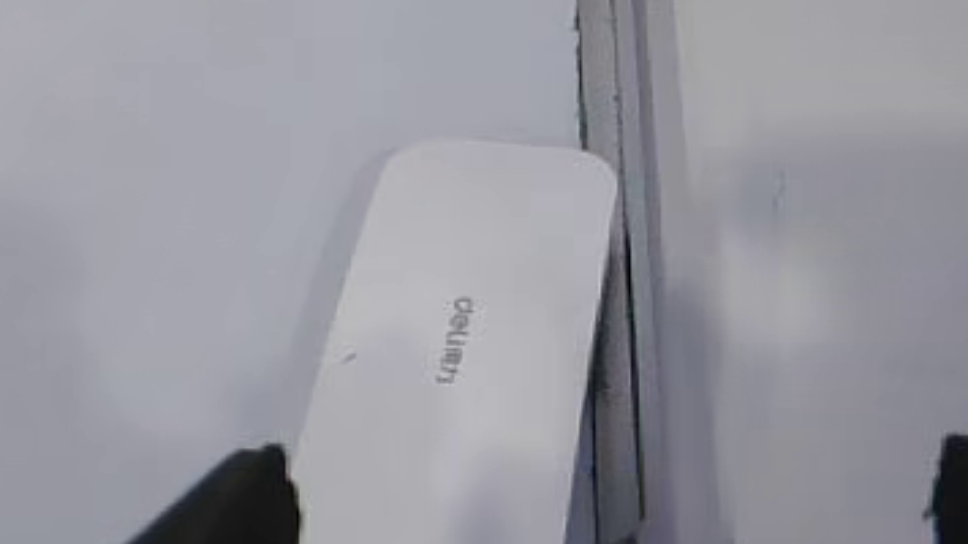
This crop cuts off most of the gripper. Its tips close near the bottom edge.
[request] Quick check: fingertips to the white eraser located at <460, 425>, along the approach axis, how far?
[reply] 0.148 m.
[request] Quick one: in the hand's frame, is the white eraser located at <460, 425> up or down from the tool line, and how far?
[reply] 0.081 m down.
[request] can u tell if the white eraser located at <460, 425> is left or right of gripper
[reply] Left.
